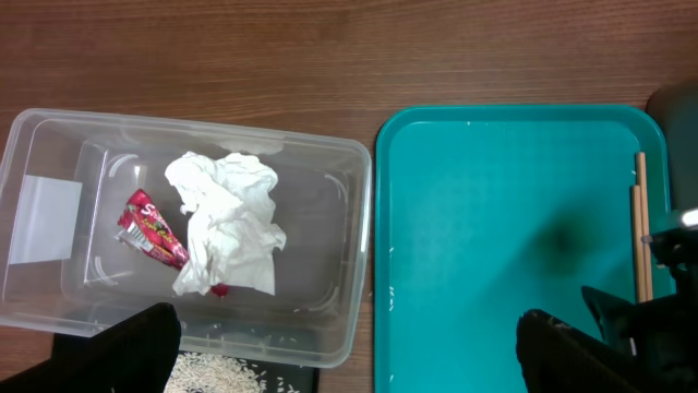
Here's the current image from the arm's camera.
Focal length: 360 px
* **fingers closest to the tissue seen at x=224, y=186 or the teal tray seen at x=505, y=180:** the tissue
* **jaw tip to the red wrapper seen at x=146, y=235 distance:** 12.9 in
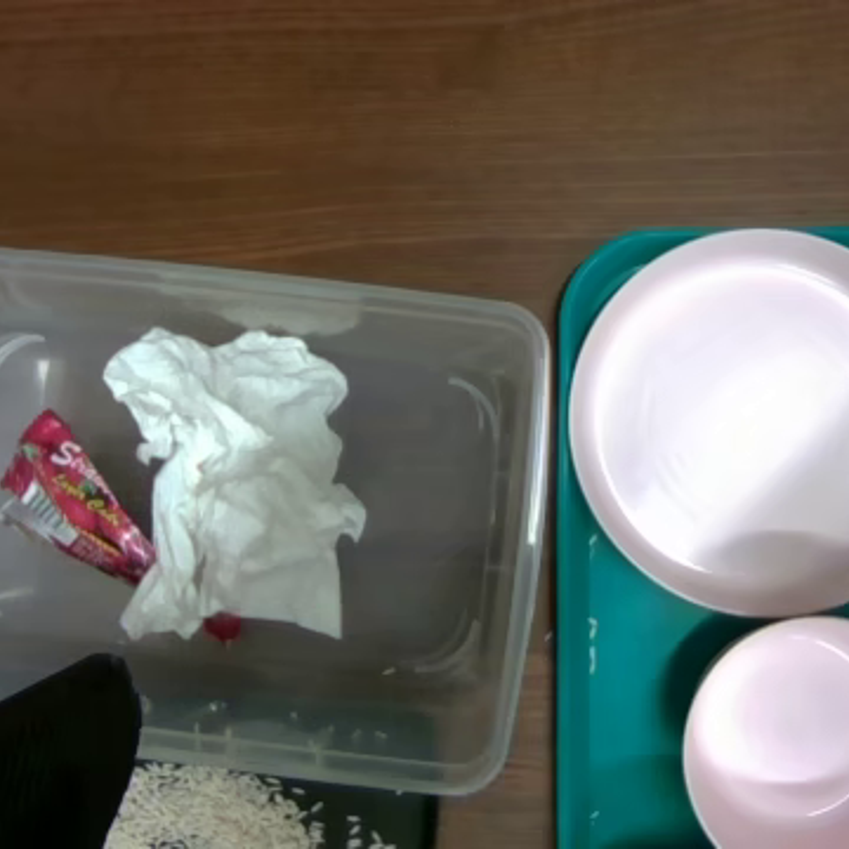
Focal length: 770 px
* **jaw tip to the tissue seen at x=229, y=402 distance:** 11.3 in
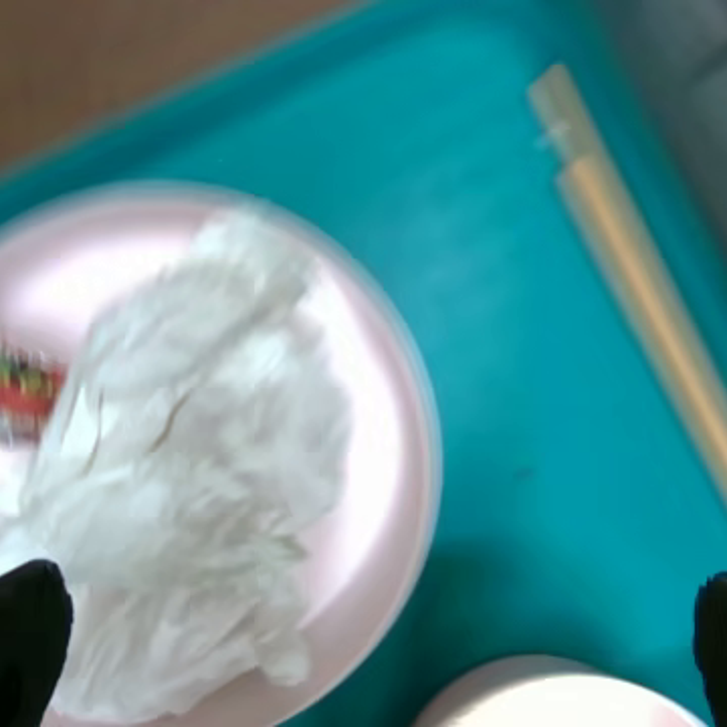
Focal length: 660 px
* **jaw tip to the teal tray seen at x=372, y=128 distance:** 8.1 in
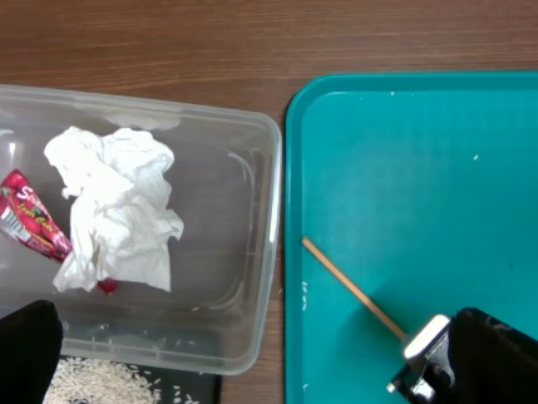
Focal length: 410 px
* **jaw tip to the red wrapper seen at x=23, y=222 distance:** 12.9 in
